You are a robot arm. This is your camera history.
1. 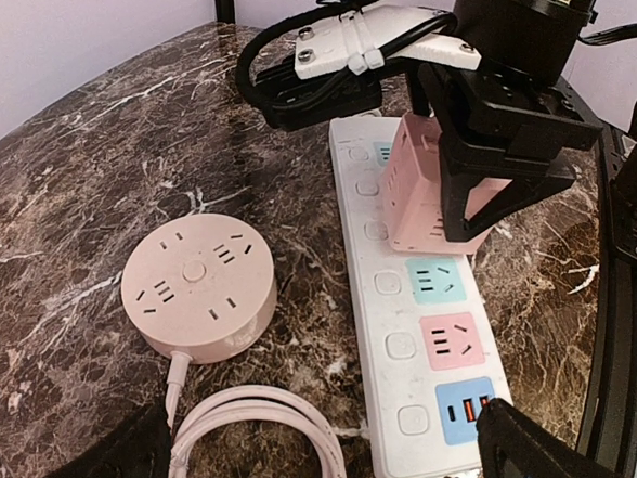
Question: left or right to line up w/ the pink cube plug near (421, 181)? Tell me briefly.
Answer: Right, that's it.

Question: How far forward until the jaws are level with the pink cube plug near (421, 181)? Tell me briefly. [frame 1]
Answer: Close to 11 centimeters.

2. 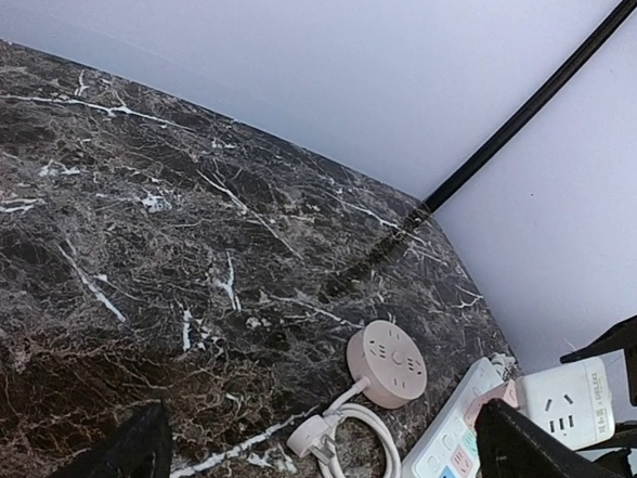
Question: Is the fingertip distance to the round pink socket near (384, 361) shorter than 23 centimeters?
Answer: No

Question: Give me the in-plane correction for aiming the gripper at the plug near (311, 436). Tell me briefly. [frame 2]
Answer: You'd go 1 centimeter left and 16 centimeters down.

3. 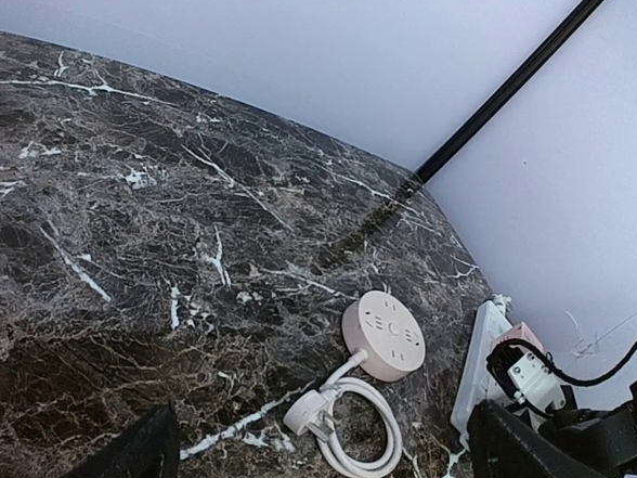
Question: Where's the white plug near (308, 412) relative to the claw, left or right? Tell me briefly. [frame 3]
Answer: Should be left.

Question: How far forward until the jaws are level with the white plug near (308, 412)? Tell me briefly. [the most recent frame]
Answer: Approx. 11 centimeters.

